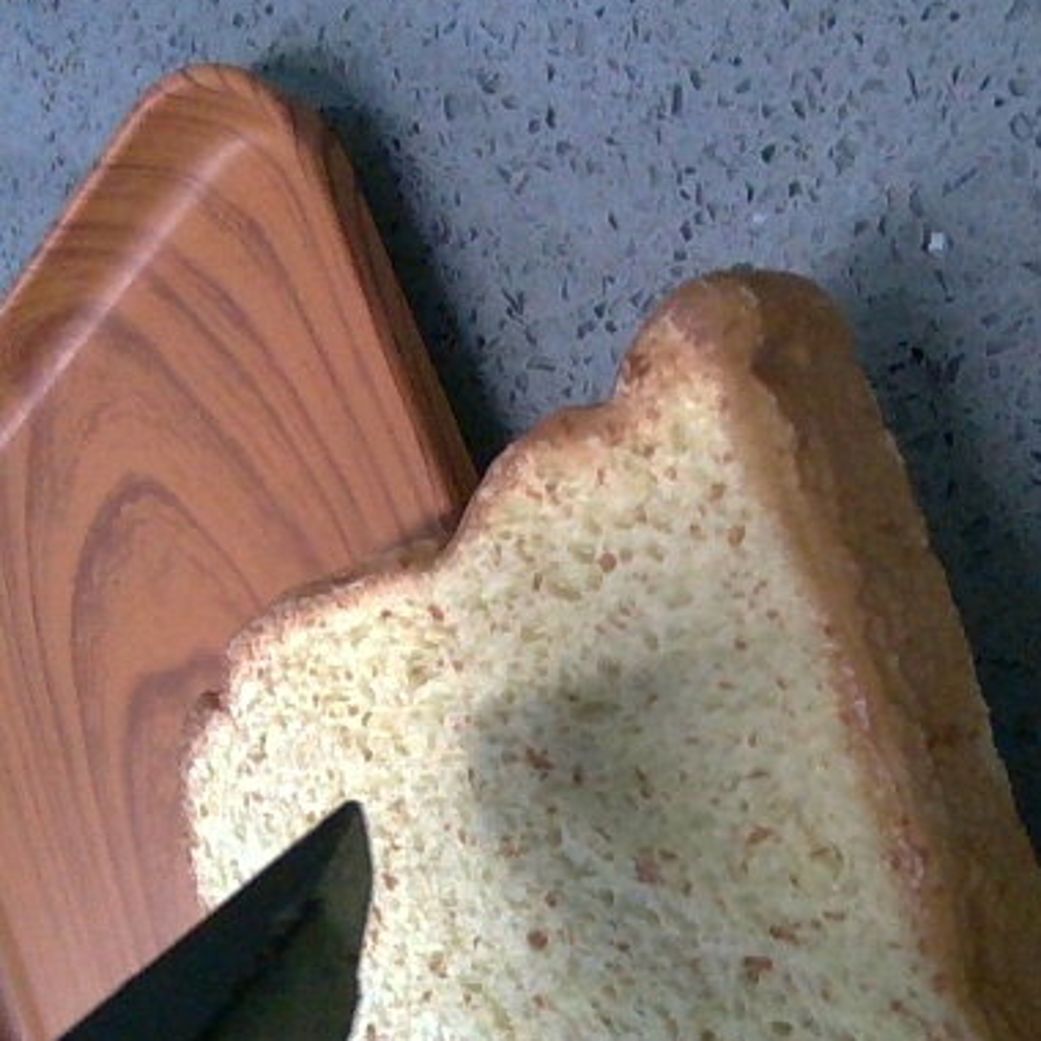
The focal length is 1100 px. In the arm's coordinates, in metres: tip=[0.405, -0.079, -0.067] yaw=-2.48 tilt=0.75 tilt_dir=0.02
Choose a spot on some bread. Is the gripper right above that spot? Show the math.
Bread: at (721, 957)
Spot straight below the gripper: (744, 830)
Gap right in the image ≈ 0.002 m
Gap up in the image ≈ -0.009 m
Image right, in the arm's axes = (cos(yaw), sin(yaw)) = (cos(-2.48), sin(-2.48)) = (-0.789, -0.614)
Image up, in the arm's axes = (-sin(yaw), cos(yaw)) = (0.614, -0.789)
Move = gap right * image right + gap up * image up = 0.002 * (-0.789, -0.614) + (-0.009) * (0.614, -0.789) = (-0.007, 0.006) m
New position = tip + move = (0.405, -0.079) + (-0.007, 0.006) = (0.398, -0.073) m
Length of the move = sqrt((-0.007)^2 + 0.006^2) = 0.009 m
Lined up (within 0.02 m)? 0.009 < 0.02, so yes
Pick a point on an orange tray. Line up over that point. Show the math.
Orange tray: at (193, 423)
Spot straight below the gripper: (744, 830)
Gap right in the image ≈ -0.127 m
Gap up in the image ≈ 0.039 m
Image right, in the arm's axes = (cos(yaw), sin(yaw)) = (cos(-2.48), sin(-2.48)) = (-0.789, -0.614)
Image up, in the arm's axes = (-sin(yaw), cos(yaw)) = (0.614, -0.789)
Move = gap right * image right + gap up * image up = -0.127 * (-0.789, -0.614) + 0.039 * (0.614, -0.789) = (0.124, 0.047) m
New position = tip + move = (0.405, -0.079) + (0.124, 0.047) = (0.529, -0.032) m
Length of the move = sqrt(0.124^2 + 0.047^2) = 0.133 m
Lined up before the move (within 0.02 m)? 0.133 >= 0.02, so no
